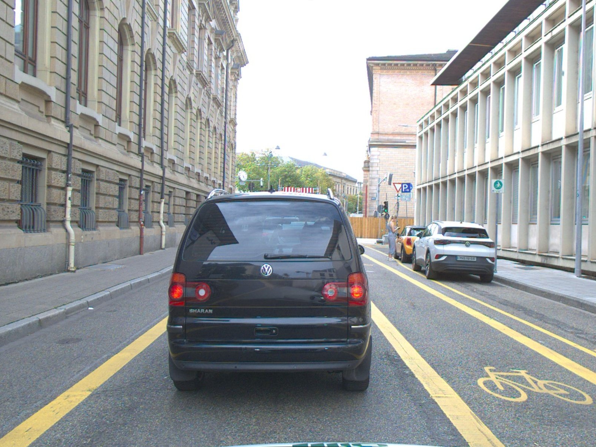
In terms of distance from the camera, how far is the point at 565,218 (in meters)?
19.3

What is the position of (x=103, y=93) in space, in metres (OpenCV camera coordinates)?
(-5.76, -3.67, 17.93)

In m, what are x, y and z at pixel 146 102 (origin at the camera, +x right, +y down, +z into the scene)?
(-6.16, -4.69, 24.59)

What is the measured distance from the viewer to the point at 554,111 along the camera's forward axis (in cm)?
2113

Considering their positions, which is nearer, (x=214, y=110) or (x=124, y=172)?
(x=124, y=172)

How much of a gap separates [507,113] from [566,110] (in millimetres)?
5904

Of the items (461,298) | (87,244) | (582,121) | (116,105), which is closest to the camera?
(461,298)

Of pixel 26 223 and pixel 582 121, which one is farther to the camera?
pixel 582 121

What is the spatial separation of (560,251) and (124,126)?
1548 cm

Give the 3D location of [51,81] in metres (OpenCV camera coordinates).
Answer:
(-5.83, -3.19, 14.30)

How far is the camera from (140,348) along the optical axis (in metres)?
7.30

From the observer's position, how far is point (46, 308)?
9.73m

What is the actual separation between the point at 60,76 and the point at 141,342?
927cm

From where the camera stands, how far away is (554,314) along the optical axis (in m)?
10.8

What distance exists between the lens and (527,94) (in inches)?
913

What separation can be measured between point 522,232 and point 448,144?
14470 millimetres

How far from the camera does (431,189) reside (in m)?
40.8

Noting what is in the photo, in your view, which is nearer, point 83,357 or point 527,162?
point 83,357

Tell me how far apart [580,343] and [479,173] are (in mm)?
21900

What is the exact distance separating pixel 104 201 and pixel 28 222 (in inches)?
196

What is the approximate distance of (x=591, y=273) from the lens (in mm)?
17864

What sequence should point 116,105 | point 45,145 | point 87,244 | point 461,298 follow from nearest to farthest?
point 461,298
point 45,145
point 87,244
point 116,105

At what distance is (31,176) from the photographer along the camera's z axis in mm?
13897
